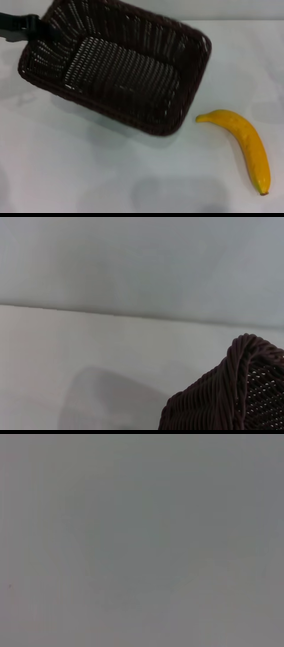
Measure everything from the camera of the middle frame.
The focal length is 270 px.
Question: What's the depth to point 98,338?
Answer: 0.424 meters

Question: farther from camera: point 52,355 or point 199,256?
Answer: Point 199,256

Question: Camera-wise, point 133,235 or point 176,320, which is closer?
Answer: Point 133,235

